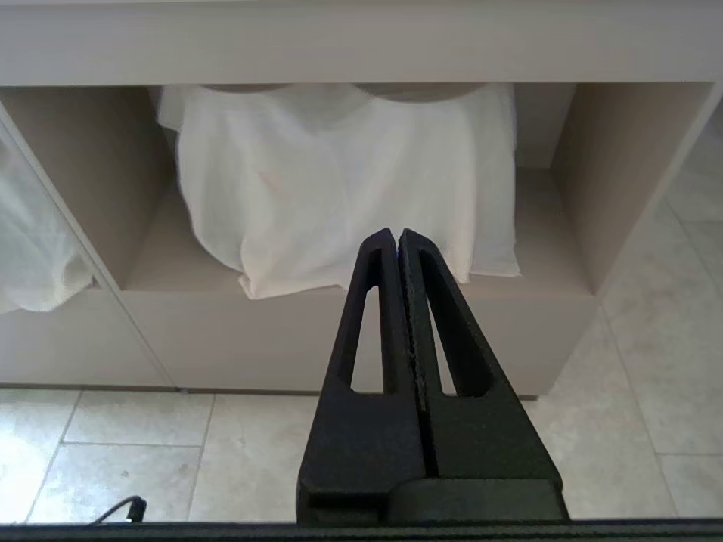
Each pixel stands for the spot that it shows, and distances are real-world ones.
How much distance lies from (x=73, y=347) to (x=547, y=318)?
94.9 centimetres

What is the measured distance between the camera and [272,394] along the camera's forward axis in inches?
45.80

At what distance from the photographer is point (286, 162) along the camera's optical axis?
2.426 feet

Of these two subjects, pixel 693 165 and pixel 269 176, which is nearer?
pixel 269 176

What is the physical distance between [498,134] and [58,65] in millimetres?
570

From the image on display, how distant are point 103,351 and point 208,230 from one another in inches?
16.57

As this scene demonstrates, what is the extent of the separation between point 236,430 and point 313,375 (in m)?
0.235

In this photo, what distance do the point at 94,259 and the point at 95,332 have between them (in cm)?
24.1

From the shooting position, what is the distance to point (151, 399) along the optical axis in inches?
45.65

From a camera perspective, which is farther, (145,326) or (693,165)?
(693,165)

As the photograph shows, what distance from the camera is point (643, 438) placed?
42.73 inches

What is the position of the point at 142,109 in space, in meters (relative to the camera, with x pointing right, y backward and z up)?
(-0.420, -0.930, 0.309)

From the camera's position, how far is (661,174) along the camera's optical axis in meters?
0.640

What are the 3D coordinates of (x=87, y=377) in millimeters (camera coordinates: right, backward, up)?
(-631, -1114, -245)

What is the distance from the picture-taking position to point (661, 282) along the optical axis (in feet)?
4.374

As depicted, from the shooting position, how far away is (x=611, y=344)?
1225mm

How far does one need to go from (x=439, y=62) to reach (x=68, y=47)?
1.295 ft

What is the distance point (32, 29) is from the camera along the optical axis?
50.0 cm

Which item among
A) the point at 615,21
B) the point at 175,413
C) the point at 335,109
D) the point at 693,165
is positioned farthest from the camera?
the point at 693,165

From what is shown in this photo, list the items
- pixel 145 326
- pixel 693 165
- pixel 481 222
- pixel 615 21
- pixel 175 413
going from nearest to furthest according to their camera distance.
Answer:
pixel 615 21
pixel 481 222
pixel 145 326
pixel 175 413
pixel 693 165

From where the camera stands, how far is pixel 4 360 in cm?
106.6

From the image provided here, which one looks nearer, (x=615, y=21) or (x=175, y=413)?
(x=615, y=21)

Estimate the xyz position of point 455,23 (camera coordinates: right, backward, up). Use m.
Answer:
(0.093, -0.483, 0.246)
